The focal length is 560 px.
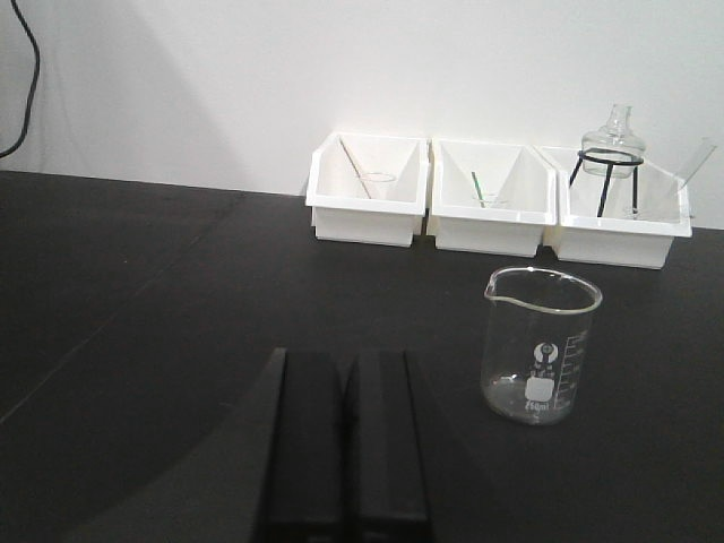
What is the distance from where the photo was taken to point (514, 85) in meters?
0.855

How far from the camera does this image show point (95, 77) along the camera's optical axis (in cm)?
90.9

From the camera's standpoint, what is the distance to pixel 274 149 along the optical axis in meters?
0.921

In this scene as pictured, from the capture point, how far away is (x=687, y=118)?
849 millimetres

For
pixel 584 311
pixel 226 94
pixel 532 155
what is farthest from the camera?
pixel 226 94

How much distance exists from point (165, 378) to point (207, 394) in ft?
0.134

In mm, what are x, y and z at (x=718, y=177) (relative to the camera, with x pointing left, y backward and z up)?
(-574, -873, 105)

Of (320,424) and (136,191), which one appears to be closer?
(320,424)

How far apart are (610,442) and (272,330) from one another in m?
0.286

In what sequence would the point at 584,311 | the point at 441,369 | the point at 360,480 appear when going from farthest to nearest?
the point at 441,369
the point at 584,311
the point at 360,480

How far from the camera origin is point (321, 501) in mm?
76

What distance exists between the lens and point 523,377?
1.286 feet

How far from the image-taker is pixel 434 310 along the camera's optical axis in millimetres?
569

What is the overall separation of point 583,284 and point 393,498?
1.238ft

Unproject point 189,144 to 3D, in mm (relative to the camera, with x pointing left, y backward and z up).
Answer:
(264, -930, 168)

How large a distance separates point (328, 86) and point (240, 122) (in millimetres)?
156

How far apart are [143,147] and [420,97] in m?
0.465

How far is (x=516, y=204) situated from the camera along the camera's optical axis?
829 mm

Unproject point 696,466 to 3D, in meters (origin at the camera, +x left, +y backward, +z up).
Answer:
(-0.229, -0.369, -0.146)

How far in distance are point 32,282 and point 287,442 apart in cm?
59.3

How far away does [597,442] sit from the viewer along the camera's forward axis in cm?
38.8

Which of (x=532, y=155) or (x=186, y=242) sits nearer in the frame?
(x=186, y=242)

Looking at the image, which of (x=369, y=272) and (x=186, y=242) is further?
(x=186, y=242)
